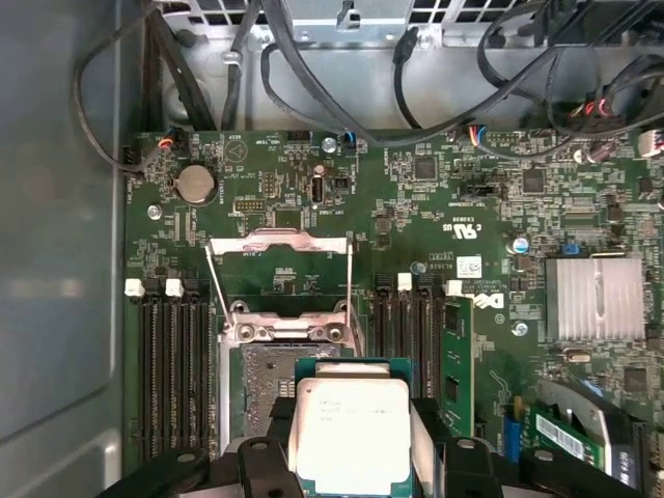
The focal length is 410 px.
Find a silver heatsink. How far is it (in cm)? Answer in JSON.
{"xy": [592, 300], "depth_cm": 20.6}
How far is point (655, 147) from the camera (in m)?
0.213
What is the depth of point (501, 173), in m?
0.220
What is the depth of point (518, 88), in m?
0.213
